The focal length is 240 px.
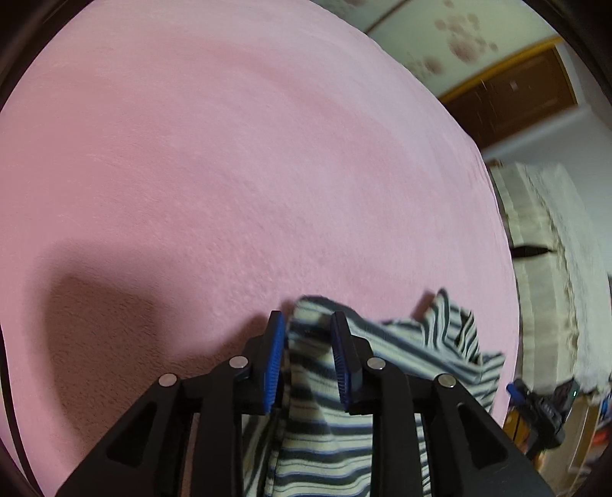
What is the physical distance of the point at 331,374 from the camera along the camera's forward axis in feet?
0.389

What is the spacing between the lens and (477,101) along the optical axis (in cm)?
150.8

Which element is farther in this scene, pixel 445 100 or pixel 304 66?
pixel 445 100

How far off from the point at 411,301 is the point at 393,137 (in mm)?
214

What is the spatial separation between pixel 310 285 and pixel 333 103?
201 millimetres

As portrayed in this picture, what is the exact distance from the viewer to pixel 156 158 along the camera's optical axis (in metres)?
0.100

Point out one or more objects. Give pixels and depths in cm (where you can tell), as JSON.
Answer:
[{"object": "pink blanket", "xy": [230, 172], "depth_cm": 12.3}, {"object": "small striped garment", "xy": [321, 432]}, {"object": "cream lace cover", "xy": [555, 268]}]

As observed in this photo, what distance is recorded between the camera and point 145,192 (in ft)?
0.307

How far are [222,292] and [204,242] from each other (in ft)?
0.084

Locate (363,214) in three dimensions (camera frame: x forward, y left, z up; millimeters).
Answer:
(177, -45, 35)

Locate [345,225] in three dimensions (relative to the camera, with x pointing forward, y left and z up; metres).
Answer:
(0.162, -0.027, 0.023)

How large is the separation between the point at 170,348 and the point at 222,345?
2.5 centimetres

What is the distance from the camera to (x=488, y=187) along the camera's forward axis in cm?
67.4

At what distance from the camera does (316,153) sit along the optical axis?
0.553 ft

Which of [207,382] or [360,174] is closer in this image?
[207,382]

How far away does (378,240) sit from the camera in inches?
7.07

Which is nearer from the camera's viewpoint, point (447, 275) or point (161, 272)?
point (161, 272)

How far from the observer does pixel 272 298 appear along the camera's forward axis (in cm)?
11.9
